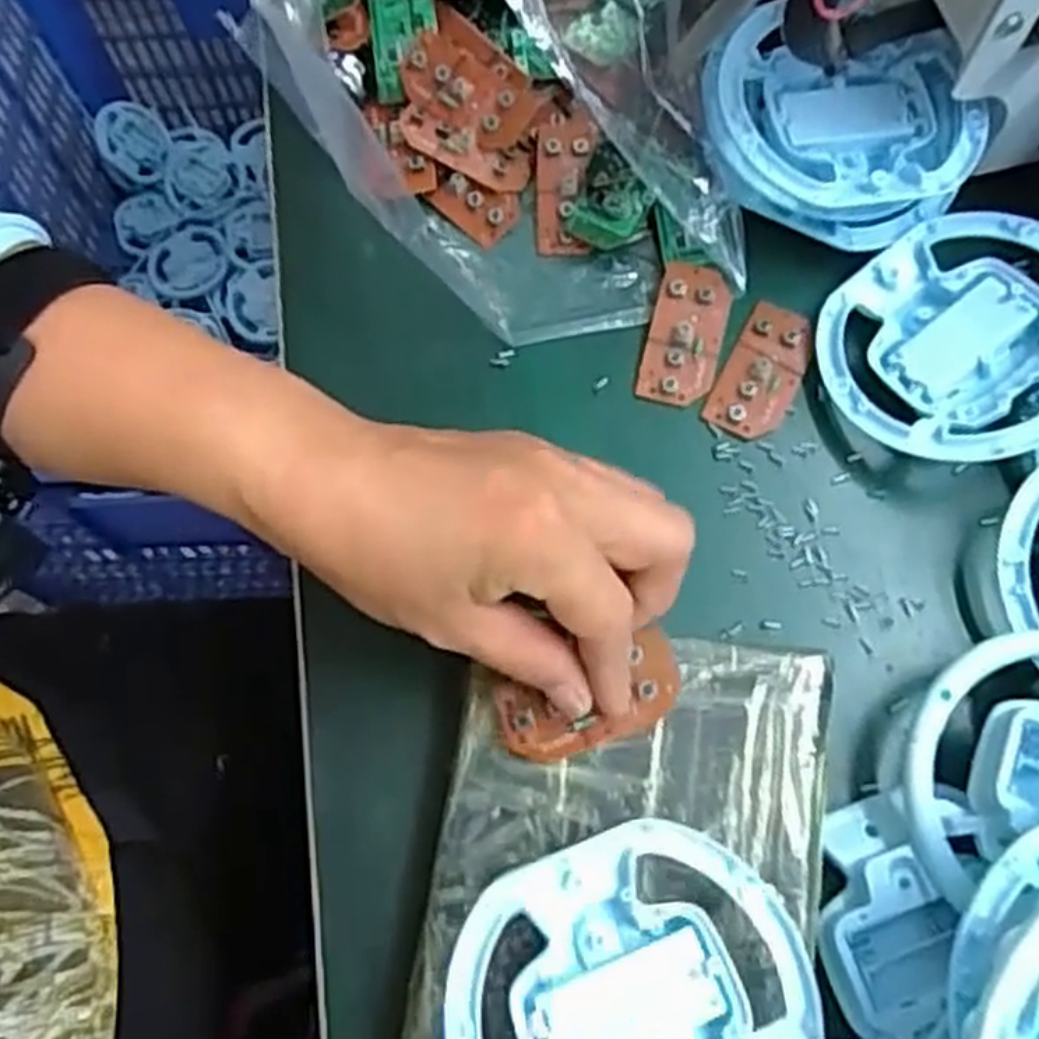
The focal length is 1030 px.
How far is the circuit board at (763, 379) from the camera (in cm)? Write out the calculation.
Edge pixels: (795, 312), (730, 437)
Actual size ≈ 5.7 cm
Size in the image = √((795 − 730)² + (437 − 312)²) = 141 px
Distance = focal length × actual size ÷ size in the image = 1030 × 5.7 ÷ 141 = 41.6 cm
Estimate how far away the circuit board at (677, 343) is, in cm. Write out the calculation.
Edge pixels: (700, 264), (666, 406)
Actual size ≈ 6.1 cm
Size in the image = √((700 − 666)² + (406 − 264)²) = 146 px
Distance = focal length × actual size ÷ size in the image = 1030 × 6.1 ÷ 146 = 43.0 cm
